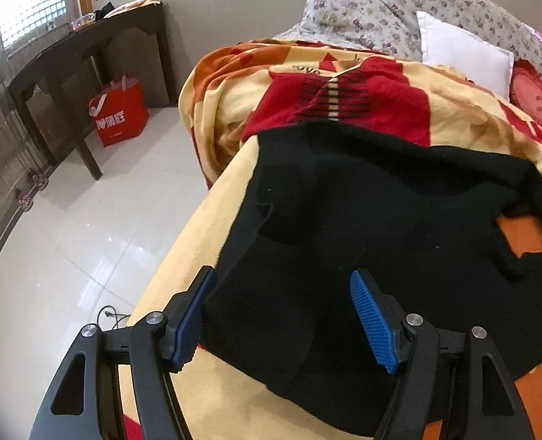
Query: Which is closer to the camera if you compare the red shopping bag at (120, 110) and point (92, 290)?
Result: Point (92, 290).
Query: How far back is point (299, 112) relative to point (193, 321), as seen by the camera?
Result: About 190 mm.
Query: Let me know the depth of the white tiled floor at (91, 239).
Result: About 839 mm.
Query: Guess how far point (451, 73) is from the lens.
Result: About 445 mm.
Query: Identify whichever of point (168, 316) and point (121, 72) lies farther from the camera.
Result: Point (121, 72).
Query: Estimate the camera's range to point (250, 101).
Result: About 360 mm.
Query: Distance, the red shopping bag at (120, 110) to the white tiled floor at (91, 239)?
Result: About 782 mm.
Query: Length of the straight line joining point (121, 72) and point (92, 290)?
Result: About 1656 mm.
